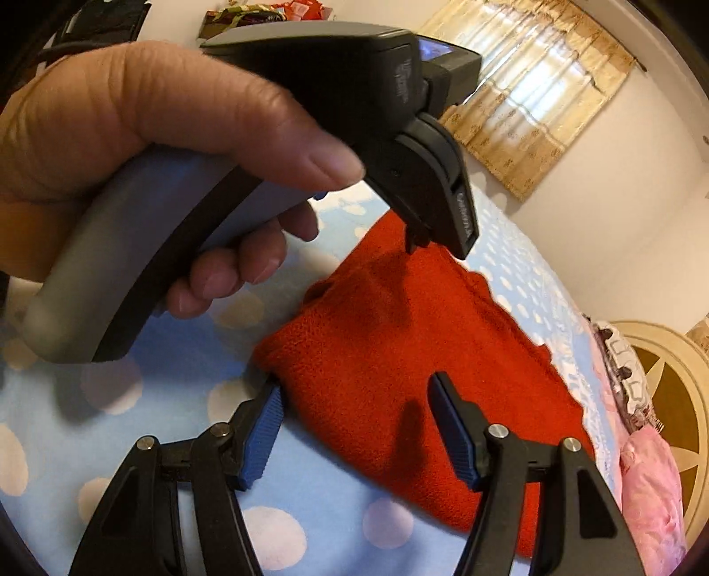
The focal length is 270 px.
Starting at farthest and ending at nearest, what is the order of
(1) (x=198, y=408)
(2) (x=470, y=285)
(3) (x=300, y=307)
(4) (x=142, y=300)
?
(2) (x=470, y=285) > (3) (x=300, y=307) > (1) (x=198, y=408) > (4) (x=142, y=300)

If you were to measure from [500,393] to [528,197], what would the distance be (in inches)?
80.29

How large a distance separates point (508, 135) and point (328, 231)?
2.004m

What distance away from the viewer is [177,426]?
0.255 ft

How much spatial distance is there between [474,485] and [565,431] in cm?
27.1

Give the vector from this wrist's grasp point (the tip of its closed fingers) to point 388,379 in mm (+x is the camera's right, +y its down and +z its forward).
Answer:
(15, 1, 7)

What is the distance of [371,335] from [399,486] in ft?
0.264

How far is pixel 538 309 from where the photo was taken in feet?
1.456

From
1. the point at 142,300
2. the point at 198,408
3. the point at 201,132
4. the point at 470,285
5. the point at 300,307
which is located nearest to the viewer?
the point at 201,132

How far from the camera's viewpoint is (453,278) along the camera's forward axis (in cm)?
26.5

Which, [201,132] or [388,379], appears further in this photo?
[388,379]

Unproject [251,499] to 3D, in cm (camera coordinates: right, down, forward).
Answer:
(-3.9, 7.1, 7.5)

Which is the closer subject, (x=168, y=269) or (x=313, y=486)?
(x=168, y=269)

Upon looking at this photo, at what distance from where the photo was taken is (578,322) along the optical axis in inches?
28.86

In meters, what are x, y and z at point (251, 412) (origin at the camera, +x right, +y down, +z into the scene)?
(-0.036, 0.036, 0.083)

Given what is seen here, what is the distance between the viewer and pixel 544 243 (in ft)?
5.609

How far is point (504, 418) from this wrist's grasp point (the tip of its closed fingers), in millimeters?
129

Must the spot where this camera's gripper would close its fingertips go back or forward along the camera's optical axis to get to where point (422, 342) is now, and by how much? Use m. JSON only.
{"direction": "forward", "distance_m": 0.044}

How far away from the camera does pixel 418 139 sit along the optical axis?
68mm

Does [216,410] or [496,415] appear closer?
[216,410]

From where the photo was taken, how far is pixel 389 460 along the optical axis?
109 millimetres

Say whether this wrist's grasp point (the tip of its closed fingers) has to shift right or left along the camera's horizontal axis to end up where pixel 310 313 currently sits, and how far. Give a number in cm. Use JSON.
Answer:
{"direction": "left", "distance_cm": 2.3}

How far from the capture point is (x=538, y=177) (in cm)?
147.3

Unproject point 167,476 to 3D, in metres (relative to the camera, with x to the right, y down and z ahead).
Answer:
(-0.057, 0.051, 0.054)

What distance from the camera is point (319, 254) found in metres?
0.192

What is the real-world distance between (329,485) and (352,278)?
111mm

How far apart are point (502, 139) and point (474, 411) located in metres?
2.102
